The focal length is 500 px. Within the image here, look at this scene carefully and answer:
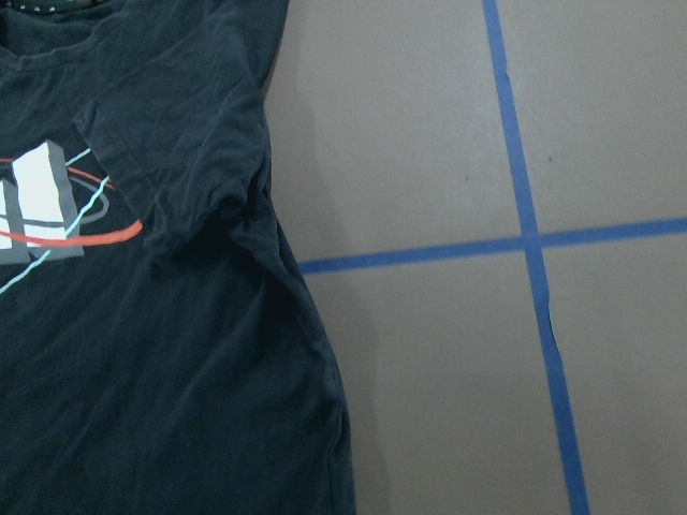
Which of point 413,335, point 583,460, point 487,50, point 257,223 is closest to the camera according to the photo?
point 583,460

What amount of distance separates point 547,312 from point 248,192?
206 mm

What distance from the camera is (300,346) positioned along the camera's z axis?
31.4 centimetres

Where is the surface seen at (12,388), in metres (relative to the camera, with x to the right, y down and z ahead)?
(-0.235, 0.094, 0.349)

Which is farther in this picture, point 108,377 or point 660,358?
point 108,377

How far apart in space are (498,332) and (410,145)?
0.472 ft

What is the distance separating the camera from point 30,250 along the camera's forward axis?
0.391 metres

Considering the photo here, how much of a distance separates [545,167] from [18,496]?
0.406 meters

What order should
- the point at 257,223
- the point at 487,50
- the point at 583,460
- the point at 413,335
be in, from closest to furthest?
the point at 583,460 → the point at 413,335 → the point at 257,223 → the point at 487,50

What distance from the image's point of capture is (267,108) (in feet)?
1.301

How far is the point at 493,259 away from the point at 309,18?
0.850ft

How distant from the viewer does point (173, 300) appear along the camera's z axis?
1.135 ft

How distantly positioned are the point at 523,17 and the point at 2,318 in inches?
17.74

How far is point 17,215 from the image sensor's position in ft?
1.336

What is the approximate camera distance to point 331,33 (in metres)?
0.407

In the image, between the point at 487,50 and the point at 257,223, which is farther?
the point at 487,50

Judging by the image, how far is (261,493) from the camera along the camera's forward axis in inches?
11.48

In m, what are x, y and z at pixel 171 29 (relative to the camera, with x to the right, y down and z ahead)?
(-0.156, -0.203, 0.445)

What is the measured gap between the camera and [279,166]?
373 mm

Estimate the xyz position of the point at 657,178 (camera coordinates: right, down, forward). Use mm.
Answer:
(194, -48, 308)

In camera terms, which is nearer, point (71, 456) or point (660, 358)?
point (660, 358)

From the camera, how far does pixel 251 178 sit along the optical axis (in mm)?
343

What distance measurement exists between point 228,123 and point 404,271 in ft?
0.539
